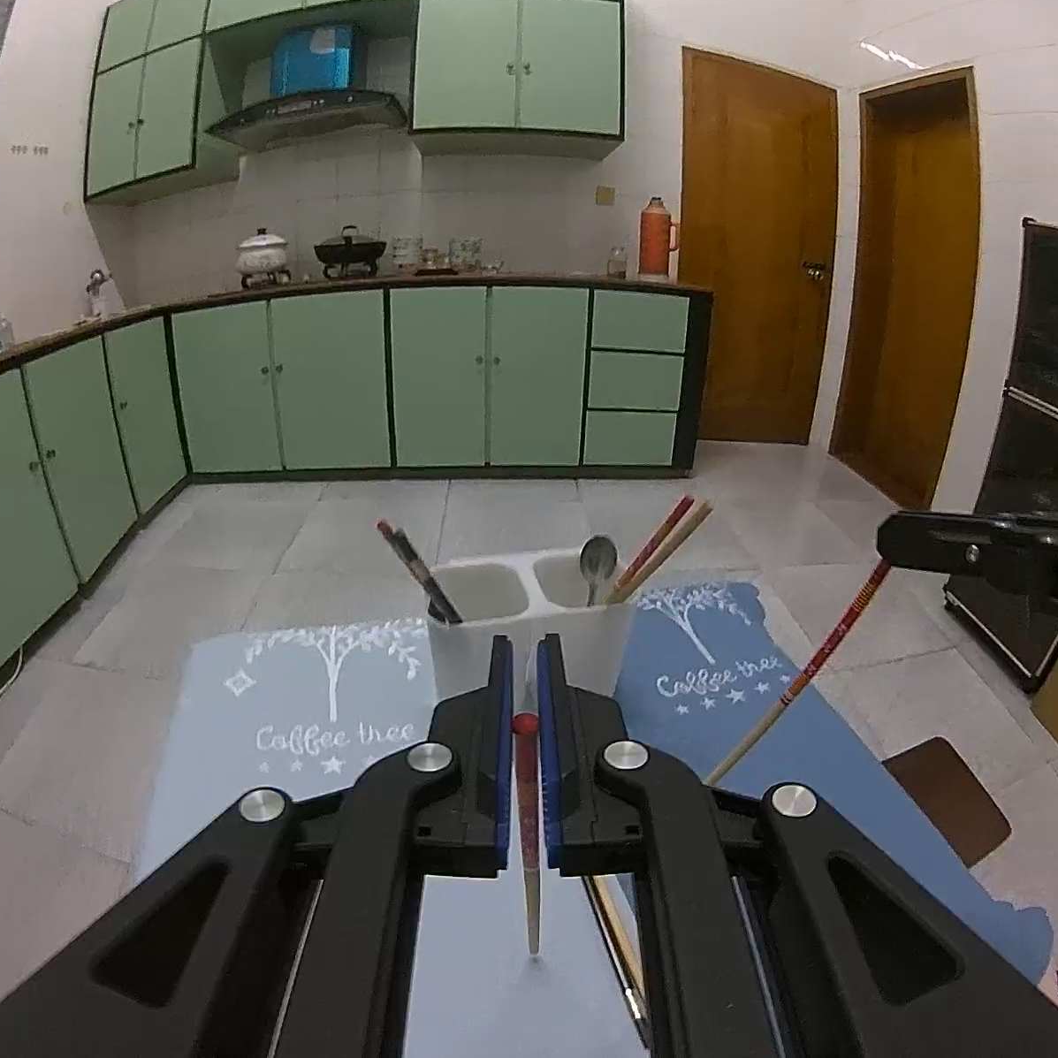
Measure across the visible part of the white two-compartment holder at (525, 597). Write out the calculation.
Actual span ≈ 14.3 cm
Edges: (429, 638), (633, 618)
Apparent span = √((633 - 429)² + (638 - 618)²) = 205 px
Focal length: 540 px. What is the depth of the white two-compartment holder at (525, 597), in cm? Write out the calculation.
Depth = focal length · actual span / apparent span = 540 · 14.3 / 205 = 37.7 cm
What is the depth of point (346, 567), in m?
1.544
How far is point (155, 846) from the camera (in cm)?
26.2
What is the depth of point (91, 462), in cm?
132.0
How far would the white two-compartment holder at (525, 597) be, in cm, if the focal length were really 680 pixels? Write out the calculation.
Depth = focal length · actual span / apparent span = 680 · 14.3 / 205 = 47.4 cm
